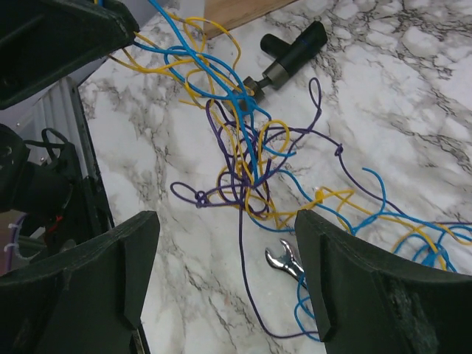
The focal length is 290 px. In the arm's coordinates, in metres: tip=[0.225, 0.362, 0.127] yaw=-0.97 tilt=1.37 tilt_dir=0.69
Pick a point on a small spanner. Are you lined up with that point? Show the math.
Small spanner: pixel (287, 262)
Where the gripper would land, going straight down: (287, 257)
Error right in the picture ≈ 0.000 m
Error up in the picture ≈ -0.004 m
Picture right, in the arm's axes = (cos(yaw), sin(yaw)) = (cos(-0.97), sin(-0.97)) = (0.565, -0.825)
Picture up, in the arm's axes = (-sin(yaw), cos(yaw)) = (0.825, 0.565)
Move = error right × picture right + error up × picture up = 0.000 × (0.565, -0.825) + (-0.004) × (0.825, 0.565) = (-0.003, -0.002) m
Goal = tip + move = (0.225, 0.362) + (-0.003, -0.002) = (0.222, 0.360) m
Length of the move = √((-0.003)² + (-0.002)²) = 0.004 m
Lined up (within 0.02 m)? 0.004 < 0.02, so yes
